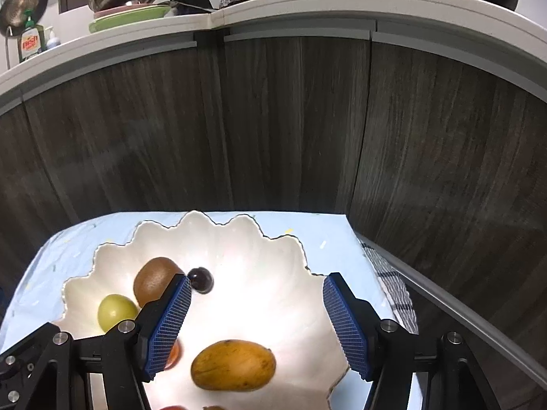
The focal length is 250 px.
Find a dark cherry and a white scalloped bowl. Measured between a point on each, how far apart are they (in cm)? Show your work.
Dark cherry: pixel (200, 278), depth ~ 25.7 cm
White scalloped bowl: pixel (265, 298), depth ~ 24.6 cm
Offset across the image ~ 7.2 cm
Depth offset = 25.7 - 24.6 = 1.1 cm
Straight-line distance = sqrt(offset across the image**2 + depth offset**2) = sqrt(7.2**2 + 1.1**2) = 7.3 cm
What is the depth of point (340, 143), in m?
0.349
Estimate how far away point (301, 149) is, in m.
0.421
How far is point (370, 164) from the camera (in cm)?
32.1
